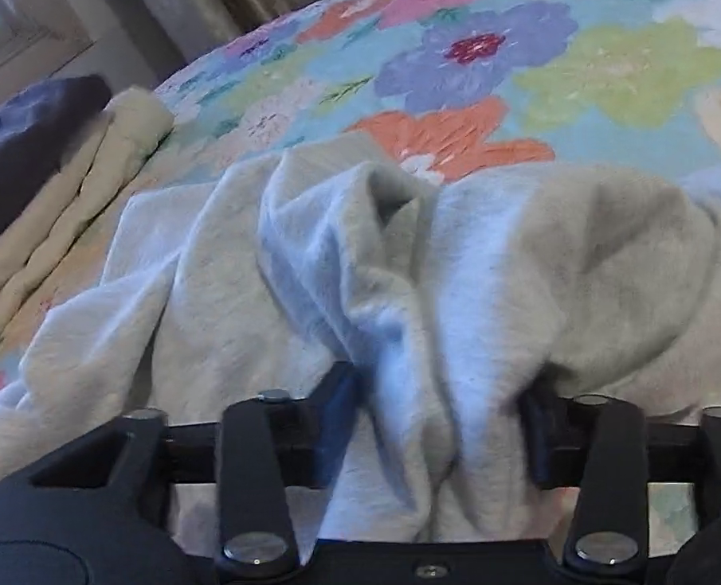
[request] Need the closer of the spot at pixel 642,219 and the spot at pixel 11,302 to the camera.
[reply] the spot at pixel 642,219
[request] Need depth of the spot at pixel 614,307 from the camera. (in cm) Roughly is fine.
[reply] approximately 12 centimeters
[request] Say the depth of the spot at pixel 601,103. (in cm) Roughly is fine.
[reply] approximately 27 centimeters
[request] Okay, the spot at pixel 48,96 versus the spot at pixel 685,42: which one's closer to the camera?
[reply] the spot at pixel 685,42
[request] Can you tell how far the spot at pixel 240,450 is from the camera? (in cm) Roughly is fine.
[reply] approximately 8 centimeters
